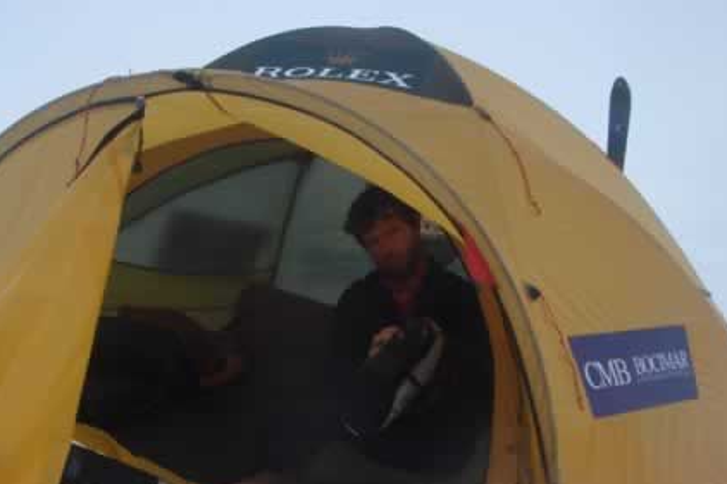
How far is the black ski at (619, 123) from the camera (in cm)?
278.9
